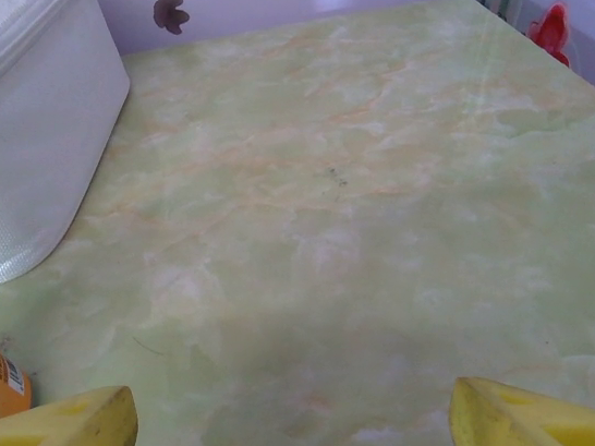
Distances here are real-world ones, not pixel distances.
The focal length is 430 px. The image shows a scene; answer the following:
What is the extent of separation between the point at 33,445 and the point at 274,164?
206 mm

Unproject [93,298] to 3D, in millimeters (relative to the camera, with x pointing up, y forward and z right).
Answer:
(-36, 199, -98)

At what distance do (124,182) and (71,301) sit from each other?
0.284ft

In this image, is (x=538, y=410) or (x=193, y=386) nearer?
(x=538, y=410)

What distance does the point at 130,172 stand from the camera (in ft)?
0.867

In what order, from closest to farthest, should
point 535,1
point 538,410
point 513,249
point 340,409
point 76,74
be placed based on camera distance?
point 538,410
point 340,409
point 513,249
point 76,74
point 535,1

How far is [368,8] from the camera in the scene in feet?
1.409

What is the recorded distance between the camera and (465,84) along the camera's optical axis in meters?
0.304

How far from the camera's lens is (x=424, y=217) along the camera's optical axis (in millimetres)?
219

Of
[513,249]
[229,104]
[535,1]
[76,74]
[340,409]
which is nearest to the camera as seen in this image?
[340,409]

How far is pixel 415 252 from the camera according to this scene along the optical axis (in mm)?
204

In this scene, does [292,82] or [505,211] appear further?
[292,82]

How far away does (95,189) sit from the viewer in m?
0.256

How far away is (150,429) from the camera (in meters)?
0.155

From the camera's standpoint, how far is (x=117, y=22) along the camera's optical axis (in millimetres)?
388

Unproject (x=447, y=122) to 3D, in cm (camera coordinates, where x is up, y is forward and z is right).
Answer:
(6.3, 27.4, 9.5)

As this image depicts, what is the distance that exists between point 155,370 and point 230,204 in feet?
0.325

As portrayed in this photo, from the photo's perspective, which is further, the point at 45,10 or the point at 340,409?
the point at 45,10

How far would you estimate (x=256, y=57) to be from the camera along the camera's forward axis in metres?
0.361

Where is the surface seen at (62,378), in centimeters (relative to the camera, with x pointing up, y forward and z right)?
(-6.5, 17.1, -9.8)

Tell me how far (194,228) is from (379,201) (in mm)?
100

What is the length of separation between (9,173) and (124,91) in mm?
151

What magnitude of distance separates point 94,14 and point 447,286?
0.275m
